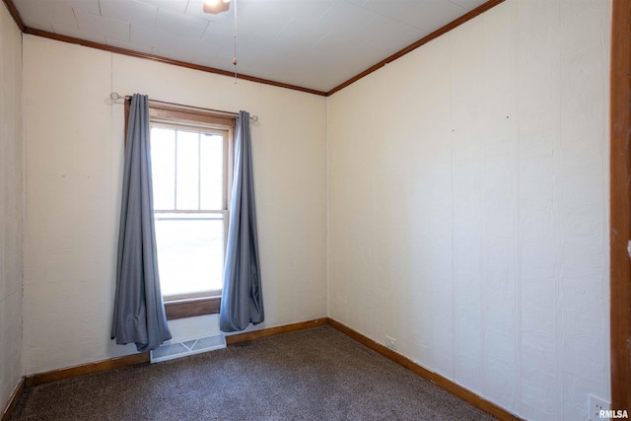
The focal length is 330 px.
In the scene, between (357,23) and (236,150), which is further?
(236,150)

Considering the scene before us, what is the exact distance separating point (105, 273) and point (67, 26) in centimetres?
181

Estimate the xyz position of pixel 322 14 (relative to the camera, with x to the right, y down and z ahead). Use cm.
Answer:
(5, -130, 219)

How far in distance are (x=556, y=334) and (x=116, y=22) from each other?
332 centimetres

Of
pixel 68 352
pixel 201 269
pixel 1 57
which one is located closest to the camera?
pixel 1 57

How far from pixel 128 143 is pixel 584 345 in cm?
319

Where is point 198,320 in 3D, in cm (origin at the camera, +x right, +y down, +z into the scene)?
(-106, 100, 299)

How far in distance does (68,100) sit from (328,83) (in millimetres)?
2240

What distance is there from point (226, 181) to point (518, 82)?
96.1 inches

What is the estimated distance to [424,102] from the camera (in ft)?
8.15

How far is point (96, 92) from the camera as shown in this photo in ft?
8.44

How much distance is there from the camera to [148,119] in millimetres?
2666

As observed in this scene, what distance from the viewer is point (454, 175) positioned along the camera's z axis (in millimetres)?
2277

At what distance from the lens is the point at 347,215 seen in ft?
11.0

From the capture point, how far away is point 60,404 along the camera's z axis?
212cm

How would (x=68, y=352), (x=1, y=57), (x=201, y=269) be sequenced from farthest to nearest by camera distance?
(x=201, y=269) > (x=68, y=352) > (x=1, y=57)

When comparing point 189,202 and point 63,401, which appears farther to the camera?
point 189,202

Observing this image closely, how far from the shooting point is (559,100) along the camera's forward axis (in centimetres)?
172

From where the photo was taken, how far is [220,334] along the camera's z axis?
3.08 m

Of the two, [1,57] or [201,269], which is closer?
[1,57]

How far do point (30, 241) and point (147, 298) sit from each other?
35.2 inches

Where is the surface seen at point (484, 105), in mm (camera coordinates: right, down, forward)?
(1070, -661, 2086)

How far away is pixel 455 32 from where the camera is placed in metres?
2.26
